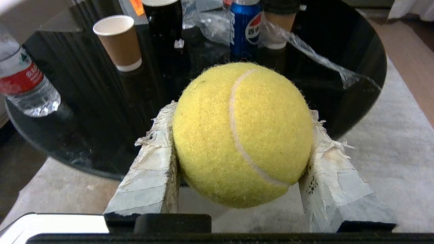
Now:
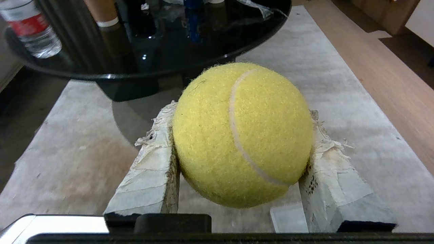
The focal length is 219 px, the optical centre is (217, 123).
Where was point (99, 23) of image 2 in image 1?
[117, 67]
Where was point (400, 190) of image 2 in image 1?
out of view
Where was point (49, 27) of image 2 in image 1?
[44, 81]
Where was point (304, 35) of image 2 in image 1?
hidden
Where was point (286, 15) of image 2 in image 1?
[379, 87]
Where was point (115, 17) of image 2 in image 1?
[137, 61]
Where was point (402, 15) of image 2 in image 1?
out of view
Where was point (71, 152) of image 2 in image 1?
[77, 191]
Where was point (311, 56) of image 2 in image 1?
[379, 104]
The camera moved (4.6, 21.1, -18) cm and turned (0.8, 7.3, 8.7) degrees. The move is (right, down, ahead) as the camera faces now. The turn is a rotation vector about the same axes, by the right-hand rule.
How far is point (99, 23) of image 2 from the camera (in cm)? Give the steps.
In image 1: (117, 67)
Lens distortion: small
With the camera's turn undone = (117, 67) rotated by (-0.8, -7.3, -8.7) degrees = (74, 85)
Shift in y = 85 - 23 = 62 px
Pixels from centre = 85 - 123 = -38 px
Depth = (focal length * move down - pixels from centre * move ahead) / shift = (219 * 21.1 - (-38) * (-18)) / 62 = (4620.9 - 684) / 62 = 3936.9 / 62 = 63.5 cm
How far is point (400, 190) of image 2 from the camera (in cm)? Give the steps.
In image 1: out of view, so can't triangulate
Depth by eye ~ 71.9 cm
